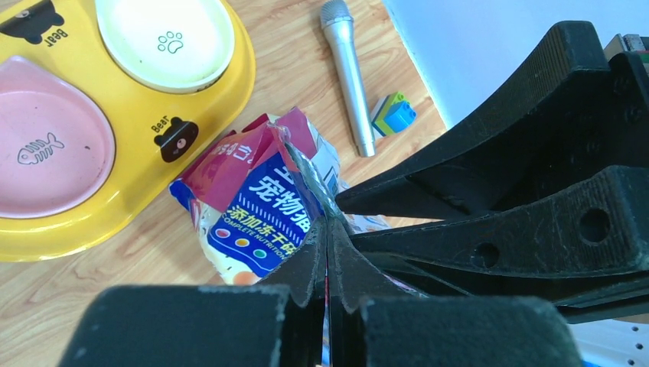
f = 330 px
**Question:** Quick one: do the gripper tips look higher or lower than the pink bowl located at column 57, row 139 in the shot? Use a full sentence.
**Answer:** In the shot, the gripper tips appear lower than the pink bowl located at column 57, row 139.

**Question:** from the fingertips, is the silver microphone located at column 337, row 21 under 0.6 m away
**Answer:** Yes.

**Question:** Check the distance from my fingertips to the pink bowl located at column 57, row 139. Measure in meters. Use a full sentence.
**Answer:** The straight-line distance between the gripper tips and the pink bowl located at column 57, row 139 is 0.313 m.

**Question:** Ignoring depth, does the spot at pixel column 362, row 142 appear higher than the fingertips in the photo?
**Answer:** Yes.

